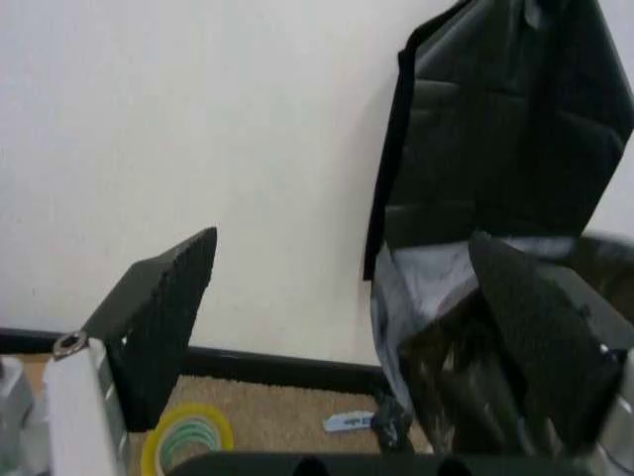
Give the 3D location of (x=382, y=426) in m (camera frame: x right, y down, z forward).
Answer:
(0.118, 0.248, 0.569)

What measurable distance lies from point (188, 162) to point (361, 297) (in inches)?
12.06

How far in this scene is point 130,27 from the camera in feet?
1.19

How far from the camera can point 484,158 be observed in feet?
1.42

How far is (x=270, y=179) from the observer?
44.5 cm

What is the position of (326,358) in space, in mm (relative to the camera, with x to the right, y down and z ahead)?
(19, 160, 583)

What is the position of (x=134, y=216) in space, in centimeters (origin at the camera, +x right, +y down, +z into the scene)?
(-25.4, -2.4, 44.7)

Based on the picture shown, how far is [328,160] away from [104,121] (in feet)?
0.94

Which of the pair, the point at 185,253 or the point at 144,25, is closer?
the point at 185,253

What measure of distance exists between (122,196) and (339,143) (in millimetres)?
299

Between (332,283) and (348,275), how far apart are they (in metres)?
0.03

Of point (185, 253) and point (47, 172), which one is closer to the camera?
point (185, 253)

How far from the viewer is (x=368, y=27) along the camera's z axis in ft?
1.26

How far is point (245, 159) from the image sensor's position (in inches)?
16.98

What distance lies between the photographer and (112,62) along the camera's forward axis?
0.37 metres

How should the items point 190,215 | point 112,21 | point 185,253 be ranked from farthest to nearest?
point 190,215
point 112,21
point 185,253

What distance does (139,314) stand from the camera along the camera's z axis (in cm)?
7.8

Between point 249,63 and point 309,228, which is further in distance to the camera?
point 309,228

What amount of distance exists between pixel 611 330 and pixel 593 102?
440 millimetres

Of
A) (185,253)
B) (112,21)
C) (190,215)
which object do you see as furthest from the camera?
(190,215)

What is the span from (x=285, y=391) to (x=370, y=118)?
38.2 cm

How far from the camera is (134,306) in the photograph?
8.0 centimetres

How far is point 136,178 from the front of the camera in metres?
0.43
